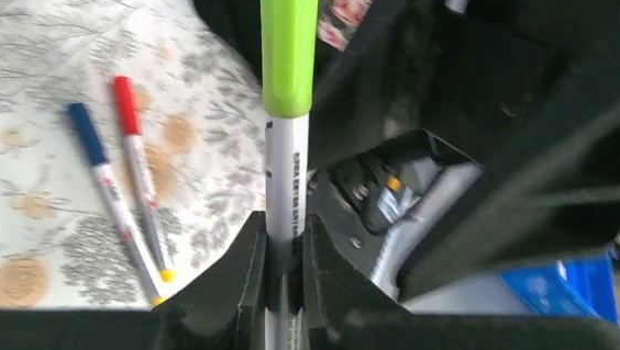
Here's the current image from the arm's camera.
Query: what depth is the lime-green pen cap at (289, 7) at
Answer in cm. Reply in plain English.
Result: The camera is separated from the lime-green pen cap at (289, 7) by 9.0 centimetres.
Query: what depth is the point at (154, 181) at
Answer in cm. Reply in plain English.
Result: The camera is separated from the point at (154, 181) by 32.6 centimetres.
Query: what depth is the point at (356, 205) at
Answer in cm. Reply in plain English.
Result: The camera is separated from the point at (356, 205) by 48.6 centimetres.
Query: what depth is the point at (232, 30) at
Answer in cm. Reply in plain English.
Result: The camera is separated from the point at (232, 30) by 39.7 centimetres.
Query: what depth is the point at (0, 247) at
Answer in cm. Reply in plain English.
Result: The camera is separated from the point at (0, 247) by 24.6 centimetres.
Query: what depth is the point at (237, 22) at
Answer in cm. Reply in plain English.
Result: The camera is separated from the point at (237, 22) by 39.5 centimetres.
